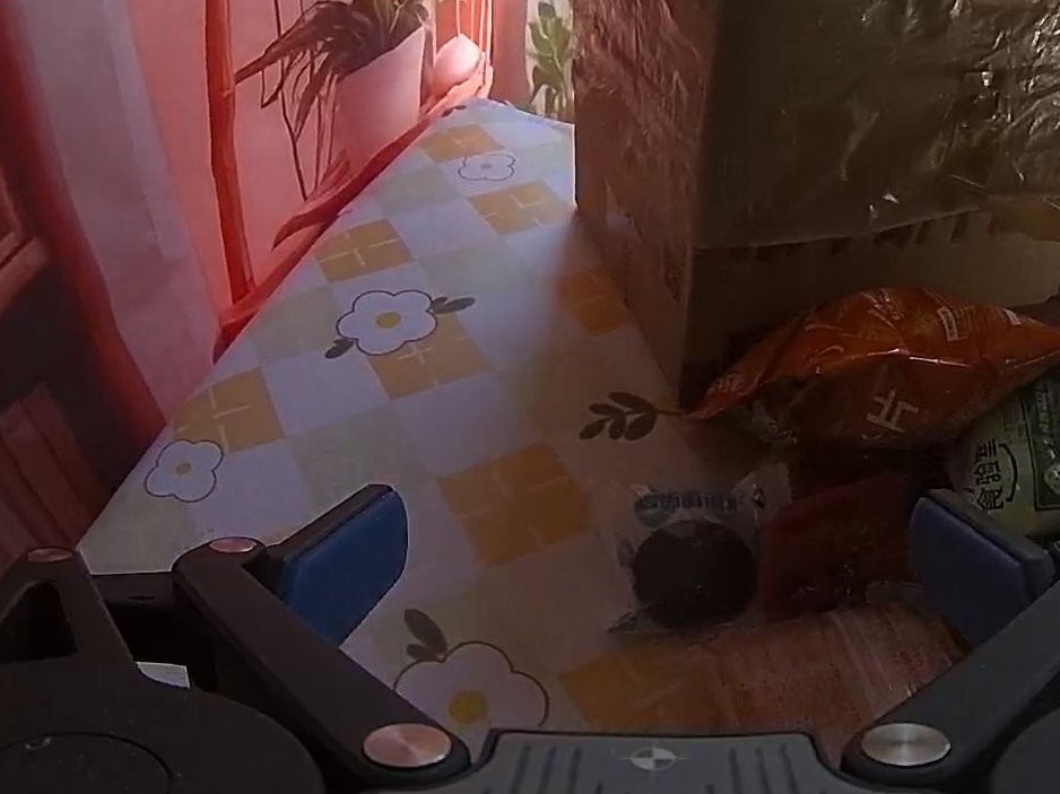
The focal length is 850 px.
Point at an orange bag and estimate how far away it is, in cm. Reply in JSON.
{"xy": [887, 367], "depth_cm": 28.6}
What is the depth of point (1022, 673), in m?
0.069
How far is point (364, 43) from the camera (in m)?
0.576
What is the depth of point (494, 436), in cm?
38.5
